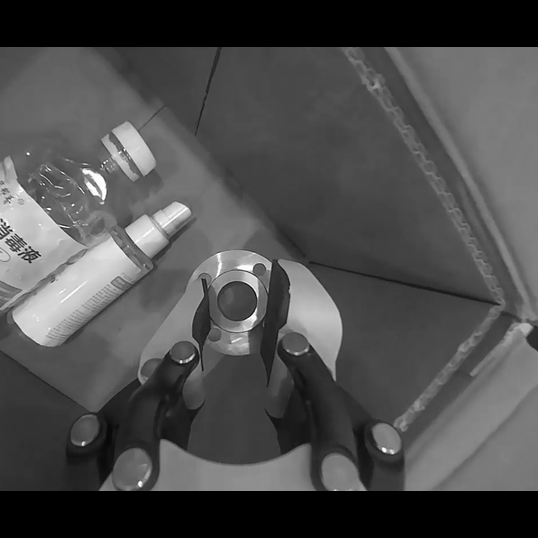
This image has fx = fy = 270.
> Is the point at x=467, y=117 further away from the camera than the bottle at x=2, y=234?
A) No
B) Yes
A
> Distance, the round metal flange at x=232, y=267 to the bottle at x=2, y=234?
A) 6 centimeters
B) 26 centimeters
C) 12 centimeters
C
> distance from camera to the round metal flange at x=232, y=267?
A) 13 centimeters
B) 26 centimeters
A
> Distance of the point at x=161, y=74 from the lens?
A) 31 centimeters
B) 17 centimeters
B
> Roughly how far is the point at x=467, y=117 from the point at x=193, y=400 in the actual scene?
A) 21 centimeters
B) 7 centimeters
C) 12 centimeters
C
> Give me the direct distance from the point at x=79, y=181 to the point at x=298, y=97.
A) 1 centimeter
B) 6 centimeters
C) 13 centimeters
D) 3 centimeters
C
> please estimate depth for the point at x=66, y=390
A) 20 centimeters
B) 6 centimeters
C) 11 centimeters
A
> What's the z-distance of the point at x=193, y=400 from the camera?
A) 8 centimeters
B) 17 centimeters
A
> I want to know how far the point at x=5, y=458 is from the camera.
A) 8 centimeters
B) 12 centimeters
B
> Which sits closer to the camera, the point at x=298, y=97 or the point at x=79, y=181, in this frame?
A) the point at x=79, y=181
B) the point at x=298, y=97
B
